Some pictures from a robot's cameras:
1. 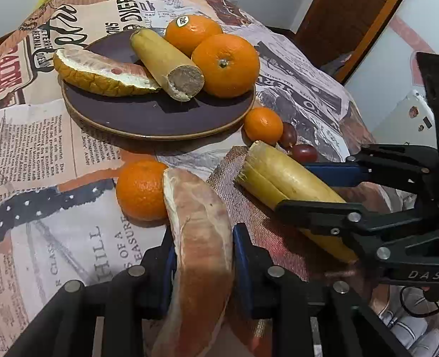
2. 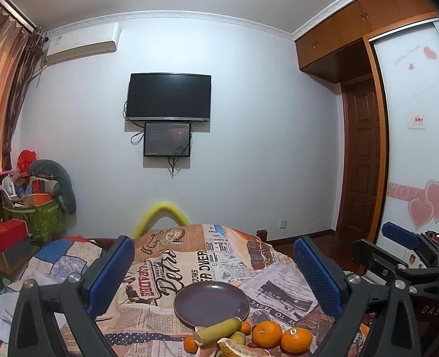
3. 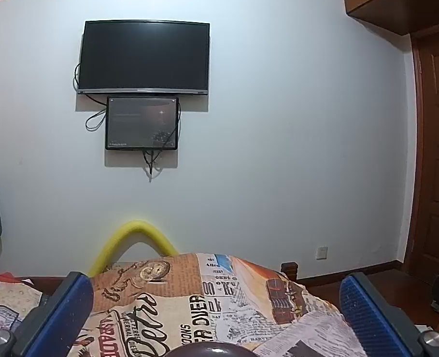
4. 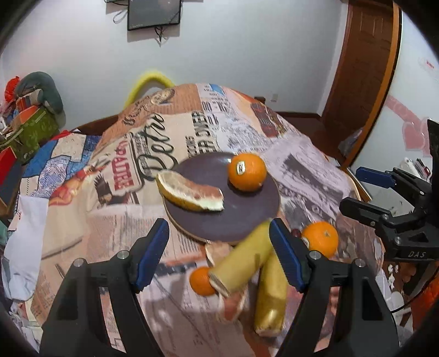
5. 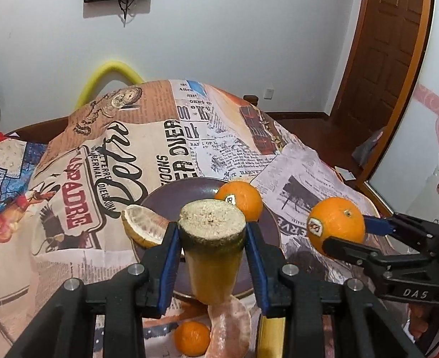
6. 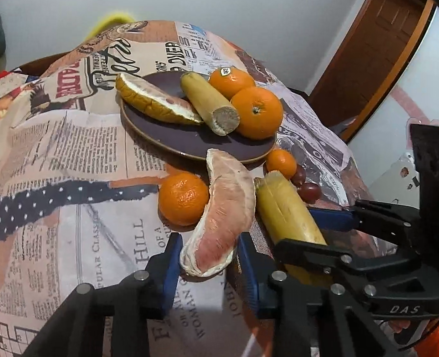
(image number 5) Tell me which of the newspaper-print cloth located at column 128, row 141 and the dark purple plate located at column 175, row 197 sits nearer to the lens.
the dark purple plate
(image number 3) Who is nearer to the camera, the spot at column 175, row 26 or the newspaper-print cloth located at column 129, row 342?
the newspaper-print cloth located at column 129, row 342
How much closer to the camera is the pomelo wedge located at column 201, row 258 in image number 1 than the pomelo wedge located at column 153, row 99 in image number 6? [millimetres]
93 mm
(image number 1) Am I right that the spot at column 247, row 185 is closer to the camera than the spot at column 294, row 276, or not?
no
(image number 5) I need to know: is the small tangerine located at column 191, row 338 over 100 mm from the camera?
yes
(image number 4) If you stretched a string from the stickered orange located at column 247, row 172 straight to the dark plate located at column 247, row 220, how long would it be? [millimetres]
75 mm
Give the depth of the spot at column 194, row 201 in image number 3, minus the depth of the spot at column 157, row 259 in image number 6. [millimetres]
1637 mm
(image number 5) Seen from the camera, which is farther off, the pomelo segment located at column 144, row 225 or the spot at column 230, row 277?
the pomelo segment located at column 144, row 225
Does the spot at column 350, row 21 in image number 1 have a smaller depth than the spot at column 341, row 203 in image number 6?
no
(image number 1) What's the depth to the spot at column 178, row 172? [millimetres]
114 mm
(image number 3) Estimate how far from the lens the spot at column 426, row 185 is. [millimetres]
1922 mm
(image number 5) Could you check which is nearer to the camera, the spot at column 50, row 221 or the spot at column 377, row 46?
the spot at column 50, row 221
